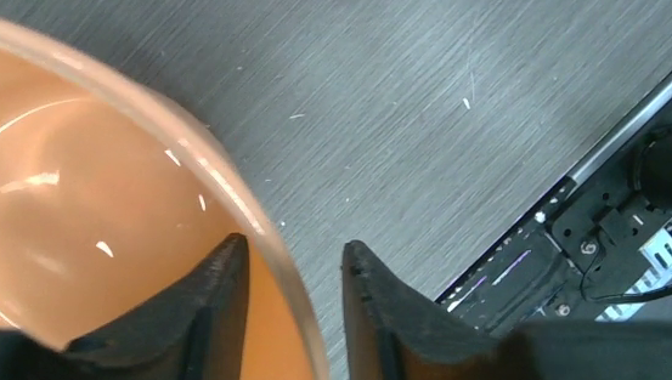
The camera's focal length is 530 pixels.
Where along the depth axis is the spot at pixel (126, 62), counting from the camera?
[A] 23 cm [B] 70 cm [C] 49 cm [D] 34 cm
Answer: [D]
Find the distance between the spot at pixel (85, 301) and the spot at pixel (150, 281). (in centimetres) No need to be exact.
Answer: 3 cm
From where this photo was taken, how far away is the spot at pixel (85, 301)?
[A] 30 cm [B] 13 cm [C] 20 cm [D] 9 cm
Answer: [C]
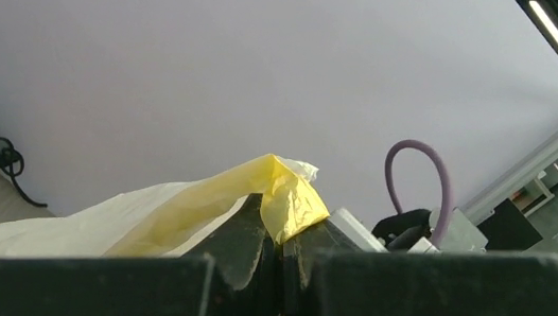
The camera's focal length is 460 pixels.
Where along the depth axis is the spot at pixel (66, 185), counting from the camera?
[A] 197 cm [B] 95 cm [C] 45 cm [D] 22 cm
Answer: [B]
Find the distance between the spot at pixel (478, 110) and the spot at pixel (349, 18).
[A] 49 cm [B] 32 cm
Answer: [B]
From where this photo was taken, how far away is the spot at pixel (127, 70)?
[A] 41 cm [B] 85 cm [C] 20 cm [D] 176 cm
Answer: [B]
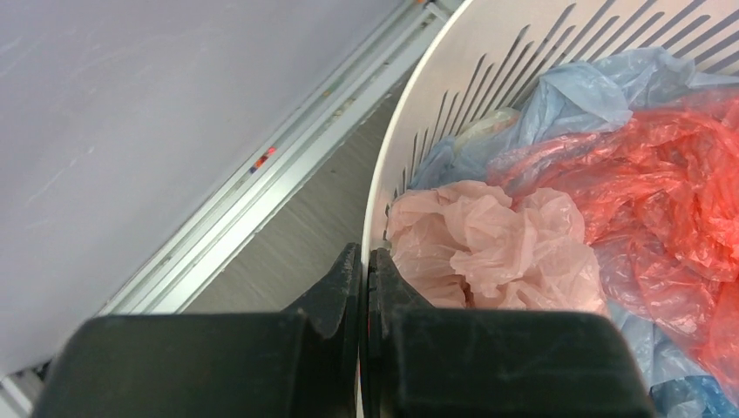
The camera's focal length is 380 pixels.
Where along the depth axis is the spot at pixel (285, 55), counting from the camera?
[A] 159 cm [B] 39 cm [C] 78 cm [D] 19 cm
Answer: [B]
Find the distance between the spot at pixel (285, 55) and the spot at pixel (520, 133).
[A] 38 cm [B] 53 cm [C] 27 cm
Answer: [C]
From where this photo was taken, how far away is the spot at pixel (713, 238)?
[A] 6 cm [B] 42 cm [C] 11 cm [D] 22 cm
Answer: [D]
